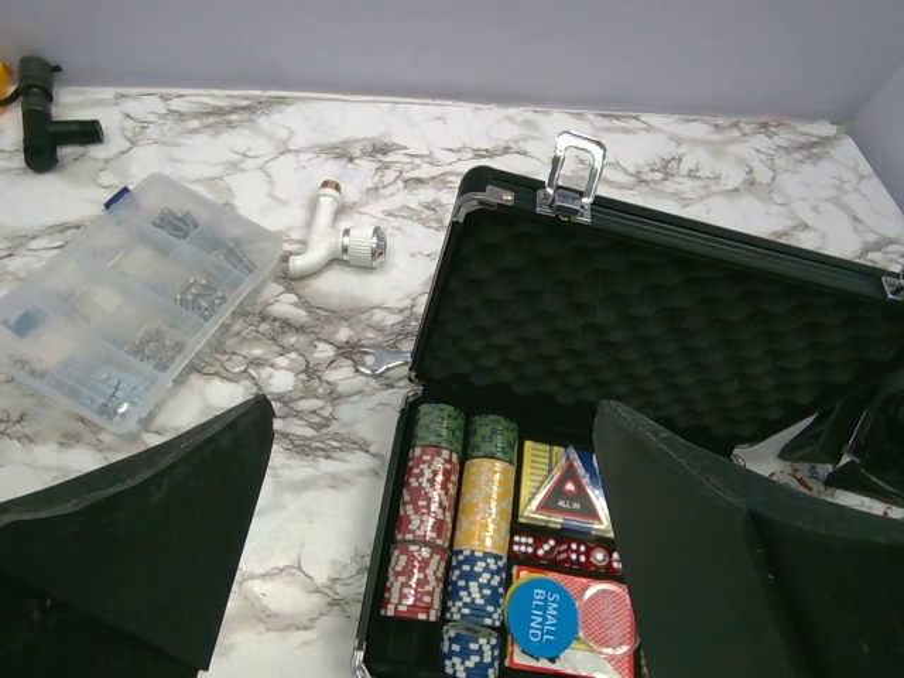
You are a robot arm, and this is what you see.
State the lateral offset of the white pipe fitting near 359,246 with respect to the gripper tips. Report lengths in mm. -> Should be 80mm to the left.
After going 400mm forward, am I still short of the white pipe fitting near 359,246? (yes/no) -> no
Which is the closer one to the gripper tips, the small wrench or the blue disc near 541,613? -> Nearer: the blue disc
